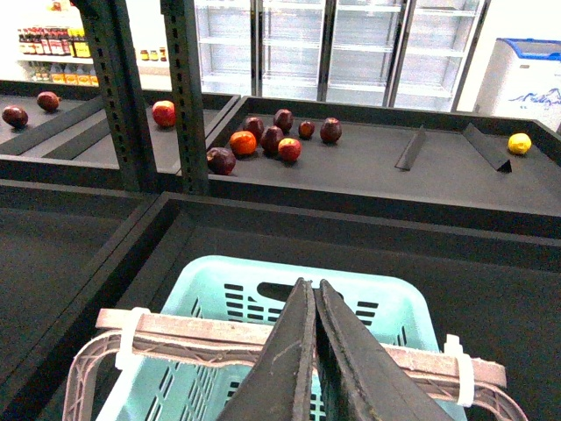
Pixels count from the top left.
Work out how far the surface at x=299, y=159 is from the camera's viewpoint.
115.5 centimetres
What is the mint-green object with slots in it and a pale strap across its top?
Basket
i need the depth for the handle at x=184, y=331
21.8 centimetres
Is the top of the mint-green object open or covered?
Open
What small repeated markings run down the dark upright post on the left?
Dots
